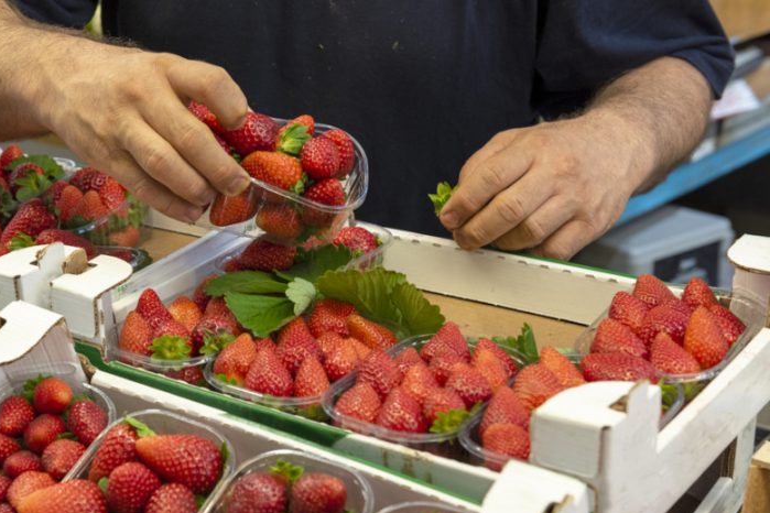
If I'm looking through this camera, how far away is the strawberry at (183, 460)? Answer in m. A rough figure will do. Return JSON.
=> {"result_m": 0.87}
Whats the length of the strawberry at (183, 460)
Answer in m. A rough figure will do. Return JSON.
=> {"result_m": 0.05}
